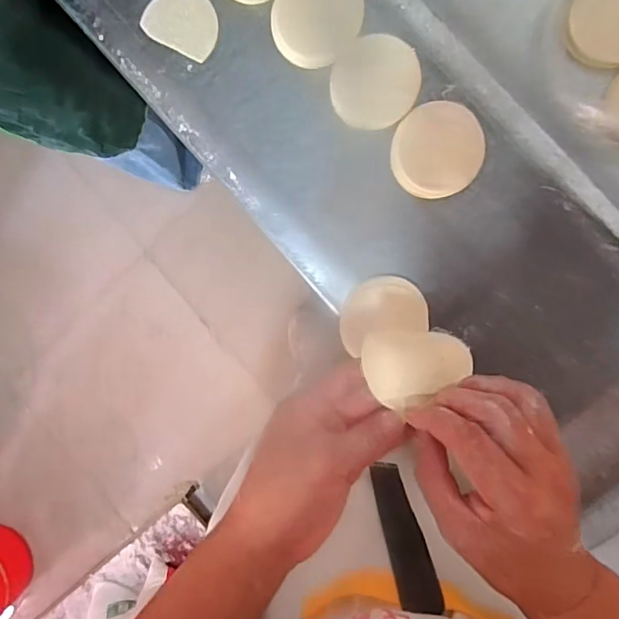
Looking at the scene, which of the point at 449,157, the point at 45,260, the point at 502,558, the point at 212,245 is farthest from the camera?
the point at 45,260

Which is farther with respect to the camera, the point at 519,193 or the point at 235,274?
the point at 235,274

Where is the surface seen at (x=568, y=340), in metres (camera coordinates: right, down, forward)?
(0.265, 0.032, 0.518)

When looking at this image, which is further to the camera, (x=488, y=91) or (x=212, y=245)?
(x=212, y=245)

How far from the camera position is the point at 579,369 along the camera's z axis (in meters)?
0.517

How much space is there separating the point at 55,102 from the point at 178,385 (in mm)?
928

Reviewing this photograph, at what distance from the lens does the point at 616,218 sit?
49.6 cm

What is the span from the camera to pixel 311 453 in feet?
1.057

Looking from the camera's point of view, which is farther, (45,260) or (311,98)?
(45,260)

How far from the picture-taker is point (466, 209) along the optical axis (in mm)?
506

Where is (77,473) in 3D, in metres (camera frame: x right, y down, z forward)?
(-0.714, 0.506, 1.505)

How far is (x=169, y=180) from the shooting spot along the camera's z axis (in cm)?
126.1

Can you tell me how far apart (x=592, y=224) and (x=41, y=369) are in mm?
1489

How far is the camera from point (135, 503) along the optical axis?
4.965 ft

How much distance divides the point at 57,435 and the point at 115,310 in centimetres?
42.3

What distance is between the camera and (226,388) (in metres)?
1.487

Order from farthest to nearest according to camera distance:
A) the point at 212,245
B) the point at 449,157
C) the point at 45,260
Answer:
the point at 45,260 → the point at 212,245 → the point at 449,157

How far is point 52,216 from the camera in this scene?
5.065 ft

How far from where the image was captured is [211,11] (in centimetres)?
51.5

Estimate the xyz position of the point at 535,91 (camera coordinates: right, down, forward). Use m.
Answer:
(0.224, -0.216, 0.497)

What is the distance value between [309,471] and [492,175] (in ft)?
1.149

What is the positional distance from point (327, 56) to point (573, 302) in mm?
351

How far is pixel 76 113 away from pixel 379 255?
572 millimetres
